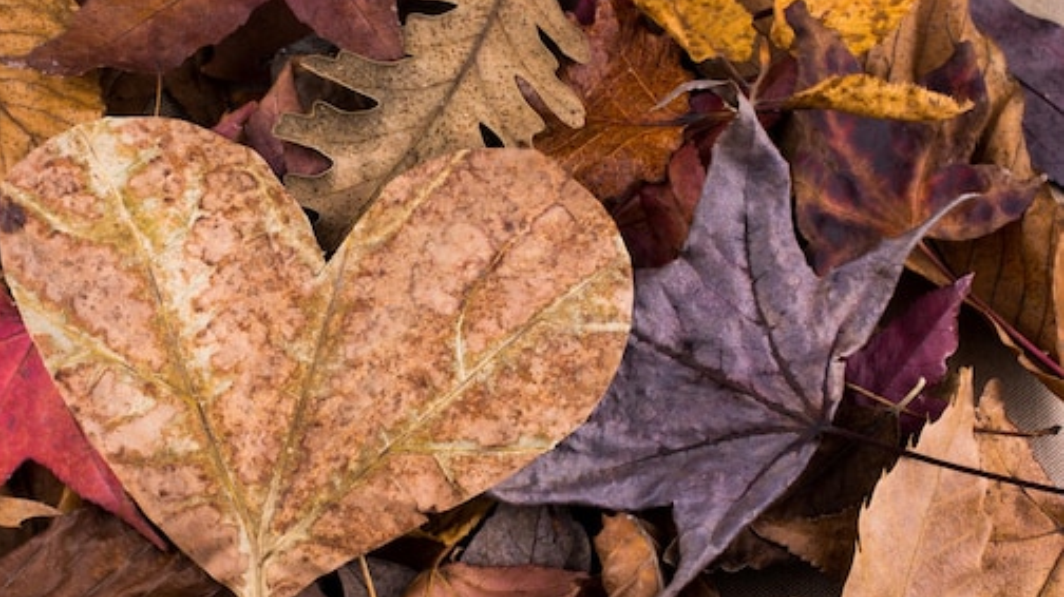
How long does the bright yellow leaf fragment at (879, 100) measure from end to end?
~32 millimetres.

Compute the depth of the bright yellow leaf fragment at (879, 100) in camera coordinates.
~366 millimetres.

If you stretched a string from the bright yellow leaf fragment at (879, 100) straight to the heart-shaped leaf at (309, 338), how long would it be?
~111 millimetres.

